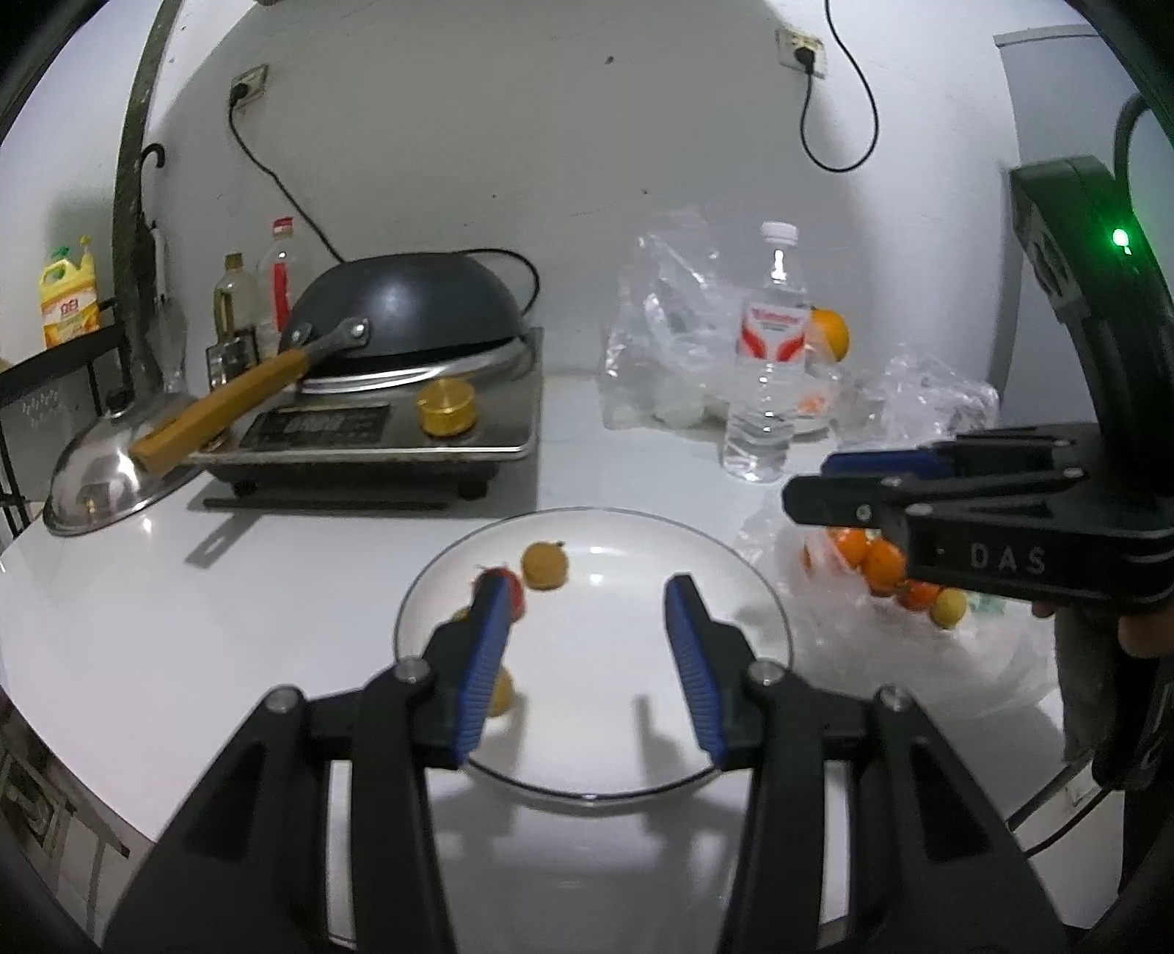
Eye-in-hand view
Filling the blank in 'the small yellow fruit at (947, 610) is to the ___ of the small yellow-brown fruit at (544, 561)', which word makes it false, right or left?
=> left
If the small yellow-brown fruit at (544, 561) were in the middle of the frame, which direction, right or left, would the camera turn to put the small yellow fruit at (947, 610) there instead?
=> right
